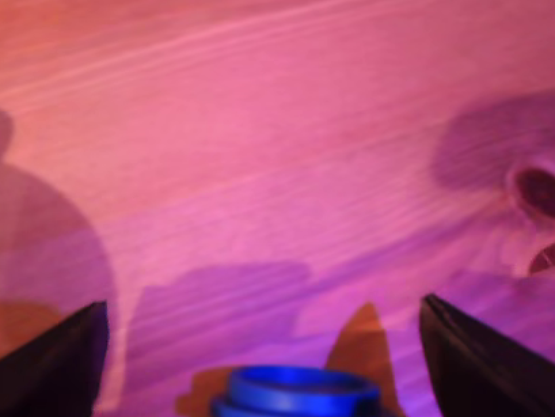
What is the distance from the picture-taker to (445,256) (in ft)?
0.533

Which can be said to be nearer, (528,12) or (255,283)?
(255,283)

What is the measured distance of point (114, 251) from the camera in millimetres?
149

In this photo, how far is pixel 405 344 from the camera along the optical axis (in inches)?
6.05

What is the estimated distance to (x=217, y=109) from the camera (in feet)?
0.540

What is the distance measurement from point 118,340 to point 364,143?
8.1cm

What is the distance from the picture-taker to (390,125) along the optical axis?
171mm

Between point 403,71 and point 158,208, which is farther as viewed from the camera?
point 403,71

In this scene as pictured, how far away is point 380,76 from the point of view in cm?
17.6

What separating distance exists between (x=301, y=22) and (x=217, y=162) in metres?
0.051

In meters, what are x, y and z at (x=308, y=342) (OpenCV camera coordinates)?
(0.007, 0.032, 0.150)

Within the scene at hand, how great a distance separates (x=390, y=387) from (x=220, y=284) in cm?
4.6

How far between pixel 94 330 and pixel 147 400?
0.027 m

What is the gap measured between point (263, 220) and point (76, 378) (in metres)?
0.062

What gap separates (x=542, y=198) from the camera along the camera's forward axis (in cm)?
17.2

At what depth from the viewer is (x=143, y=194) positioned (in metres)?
0.154

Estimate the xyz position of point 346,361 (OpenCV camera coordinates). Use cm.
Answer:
(1.6, 3.6, 15.0)

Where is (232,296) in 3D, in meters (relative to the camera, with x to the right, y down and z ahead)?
(-0.011, 0.021, 0.150)

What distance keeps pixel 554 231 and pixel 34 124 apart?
0.455ft

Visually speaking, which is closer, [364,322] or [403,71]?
[364,322]

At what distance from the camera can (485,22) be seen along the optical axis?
7.37 inches
